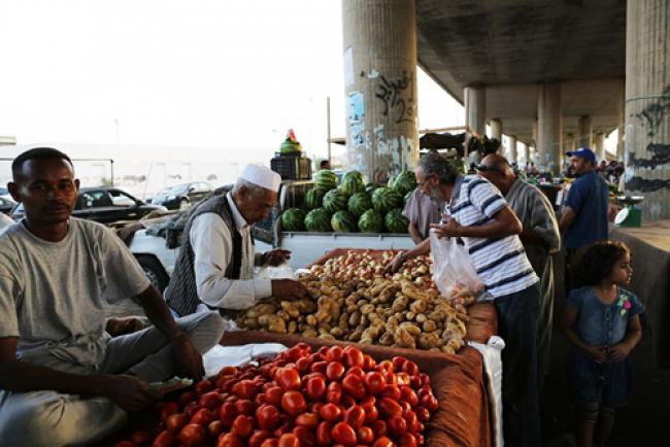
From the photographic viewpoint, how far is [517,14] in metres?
16.4

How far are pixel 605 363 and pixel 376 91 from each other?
7.65 meters

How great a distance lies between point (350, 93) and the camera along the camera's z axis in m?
10.0

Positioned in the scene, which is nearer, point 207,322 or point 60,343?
point 60,343

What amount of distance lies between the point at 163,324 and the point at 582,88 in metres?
33.8

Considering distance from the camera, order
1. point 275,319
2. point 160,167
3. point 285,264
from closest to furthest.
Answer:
point 275,319
point 285,264
point 160,167

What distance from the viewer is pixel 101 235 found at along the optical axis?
228 centimetres

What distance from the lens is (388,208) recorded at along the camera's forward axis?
21.0 feet

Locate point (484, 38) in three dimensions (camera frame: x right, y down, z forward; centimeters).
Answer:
(611, -754, 1942)

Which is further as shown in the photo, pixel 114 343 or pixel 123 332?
pixel 123 332

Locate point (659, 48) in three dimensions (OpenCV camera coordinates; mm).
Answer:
(5222, -2814, 7680)

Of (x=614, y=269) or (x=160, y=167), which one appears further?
(x=160, y=167)

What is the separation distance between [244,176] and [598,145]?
224 feet

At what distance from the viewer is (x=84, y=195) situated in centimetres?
1329

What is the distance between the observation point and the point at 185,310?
308 cm

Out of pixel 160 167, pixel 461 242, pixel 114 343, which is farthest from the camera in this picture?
pixel 160 167

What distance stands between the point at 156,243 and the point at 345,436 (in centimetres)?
567

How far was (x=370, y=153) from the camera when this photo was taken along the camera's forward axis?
9875mm

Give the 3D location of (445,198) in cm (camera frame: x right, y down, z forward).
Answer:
(77, -18, 332)

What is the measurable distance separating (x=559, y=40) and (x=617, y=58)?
5.17 m

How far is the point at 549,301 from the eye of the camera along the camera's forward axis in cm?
430

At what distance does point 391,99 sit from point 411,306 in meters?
7.42

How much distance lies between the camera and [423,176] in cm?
328
